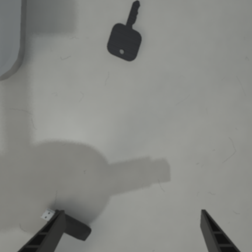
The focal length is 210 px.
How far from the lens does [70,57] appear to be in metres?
0.158

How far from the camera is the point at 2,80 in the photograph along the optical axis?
147 mm

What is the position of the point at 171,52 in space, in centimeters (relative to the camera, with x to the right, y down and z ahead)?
(4.0, -6.5, 17.9)

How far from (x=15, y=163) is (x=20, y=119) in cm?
3.2

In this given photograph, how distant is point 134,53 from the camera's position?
167mm

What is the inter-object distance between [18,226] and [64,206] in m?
0.034

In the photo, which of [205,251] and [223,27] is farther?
[205,251]

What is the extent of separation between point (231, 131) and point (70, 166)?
0.536 feet

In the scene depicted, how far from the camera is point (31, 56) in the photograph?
0.151 m

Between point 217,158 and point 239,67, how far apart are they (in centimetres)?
9.6

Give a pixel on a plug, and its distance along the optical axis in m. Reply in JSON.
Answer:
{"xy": [72, 225], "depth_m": 0.168}

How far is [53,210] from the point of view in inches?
6.71

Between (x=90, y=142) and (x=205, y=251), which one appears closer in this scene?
(x=90, y=142)

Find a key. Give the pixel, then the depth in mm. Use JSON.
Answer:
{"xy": [125, 37], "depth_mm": 164}

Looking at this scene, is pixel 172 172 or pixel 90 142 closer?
pixel 90 142

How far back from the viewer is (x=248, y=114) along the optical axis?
214 millimetres

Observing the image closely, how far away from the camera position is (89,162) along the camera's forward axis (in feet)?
0.567

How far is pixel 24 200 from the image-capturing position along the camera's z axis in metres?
0.164

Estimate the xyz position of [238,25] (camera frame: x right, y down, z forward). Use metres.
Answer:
(0.112, -0.101, 0.195)
